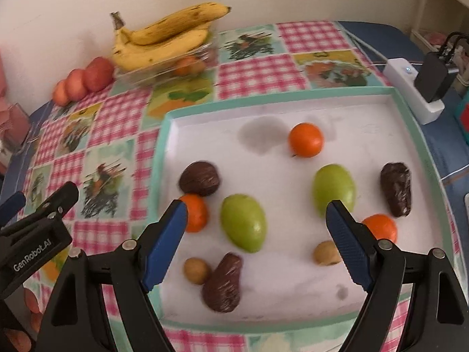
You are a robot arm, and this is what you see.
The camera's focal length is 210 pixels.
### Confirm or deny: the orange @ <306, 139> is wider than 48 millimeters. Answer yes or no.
no

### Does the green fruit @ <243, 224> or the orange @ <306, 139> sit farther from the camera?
the orange

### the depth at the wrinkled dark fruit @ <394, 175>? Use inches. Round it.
about 6 inches

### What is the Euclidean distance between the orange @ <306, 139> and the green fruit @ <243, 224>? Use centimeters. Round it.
about 10 centimeters

